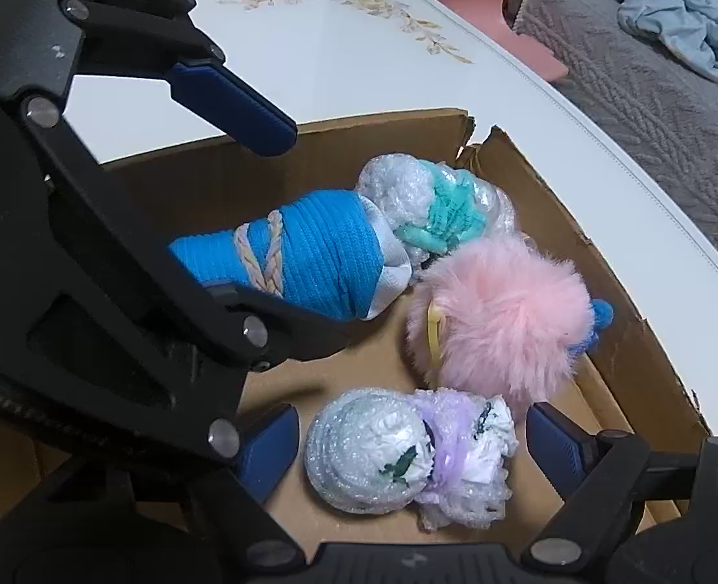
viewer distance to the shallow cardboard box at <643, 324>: 6.7 inches
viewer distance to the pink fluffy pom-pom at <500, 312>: 6.2 inches
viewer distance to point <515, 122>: 12.6 inches
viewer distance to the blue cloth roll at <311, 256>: 6.5 inches
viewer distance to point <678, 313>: 9.5 inches
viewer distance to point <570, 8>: 33.9 inches
